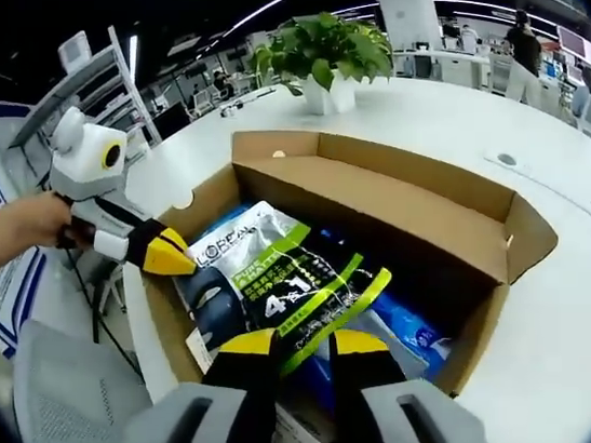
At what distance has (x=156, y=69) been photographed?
4267mm

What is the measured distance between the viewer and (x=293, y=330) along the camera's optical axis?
122 millimetres

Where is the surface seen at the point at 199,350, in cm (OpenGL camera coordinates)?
(-6.6, -8.6, -12.6)

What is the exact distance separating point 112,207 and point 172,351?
15.4 centimetres

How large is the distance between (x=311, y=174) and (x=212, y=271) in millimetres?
135

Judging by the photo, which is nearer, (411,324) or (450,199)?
(411,324)

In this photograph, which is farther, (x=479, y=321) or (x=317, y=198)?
(x=317, y=198)

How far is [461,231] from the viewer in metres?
0.129

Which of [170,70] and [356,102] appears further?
[170,70]

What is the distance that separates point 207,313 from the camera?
15.0 centimetres

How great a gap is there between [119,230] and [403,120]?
537mm

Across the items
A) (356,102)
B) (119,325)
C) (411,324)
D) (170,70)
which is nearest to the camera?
(411,324)

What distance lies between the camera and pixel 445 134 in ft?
1.154

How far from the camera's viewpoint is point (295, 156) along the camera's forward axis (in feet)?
1.088

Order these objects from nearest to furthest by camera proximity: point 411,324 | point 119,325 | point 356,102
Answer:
point 411,324
point 356,102
point 119,325

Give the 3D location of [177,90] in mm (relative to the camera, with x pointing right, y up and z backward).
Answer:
(-3249, 3633, -4892)

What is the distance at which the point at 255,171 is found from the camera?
0.232m

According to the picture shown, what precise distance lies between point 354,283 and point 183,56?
7.077 meters

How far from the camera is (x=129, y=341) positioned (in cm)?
108.9

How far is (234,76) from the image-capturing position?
16.235 feet

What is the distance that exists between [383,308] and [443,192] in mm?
165

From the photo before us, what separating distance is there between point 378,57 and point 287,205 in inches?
18.35

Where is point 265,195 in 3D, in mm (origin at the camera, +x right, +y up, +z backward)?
(-32, 29, -242)
